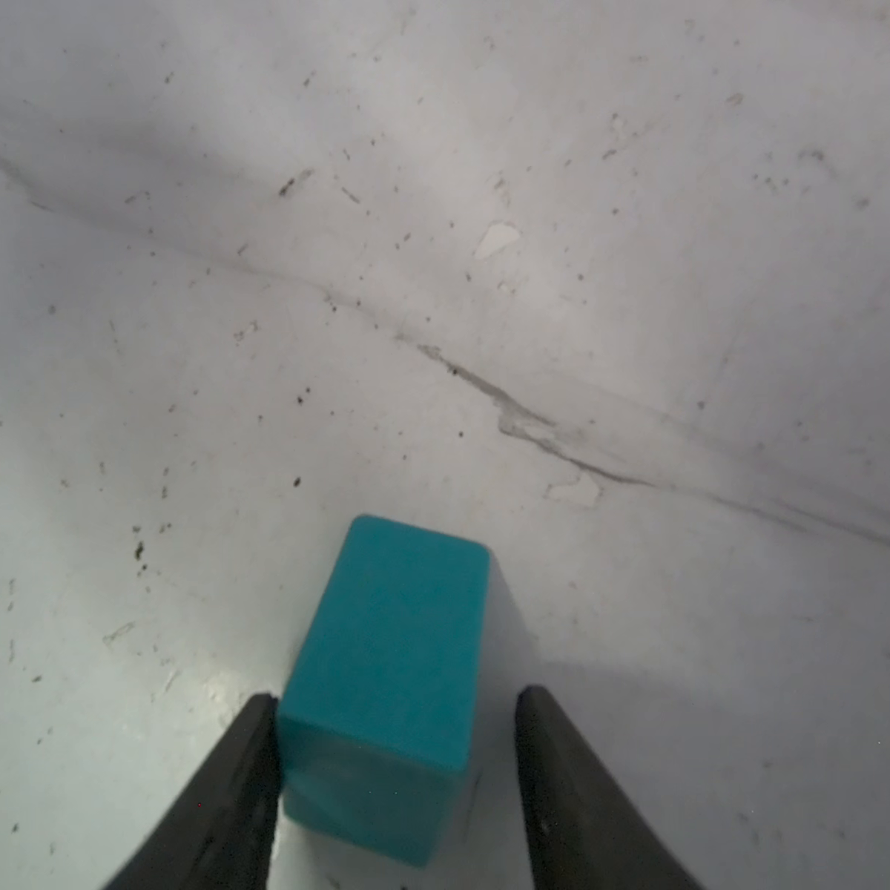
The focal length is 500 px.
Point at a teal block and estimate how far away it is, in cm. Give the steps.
Position in the image: (377, 702)
Endpoints: (299, 652), (474, 714)
Size in pixels = √((474 − 299)² + (714 − 652)²) = 186 px
True size ≈ 3.0 cm
Distance from the camera = focal length × true size / size in pixels = 500 × 3.0 / 186 = 8.1 cm
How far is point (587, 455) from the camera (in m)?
0.10
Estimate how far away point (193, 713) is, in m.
0.11
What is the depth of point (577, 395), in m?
0.11
